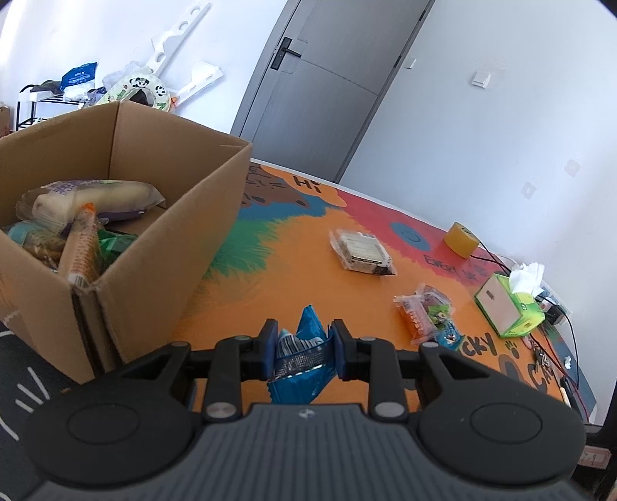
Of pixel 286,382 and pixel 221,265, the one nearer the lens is pixel 286,382.
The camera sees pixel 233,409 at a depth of 6 cm.
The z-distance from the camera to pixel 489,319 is 40 cm.
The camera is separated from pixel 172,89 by 142 cm.
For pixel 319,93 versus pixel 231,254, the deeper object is pixel 319,93.
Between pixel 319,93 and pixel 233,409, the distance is 198 cm.
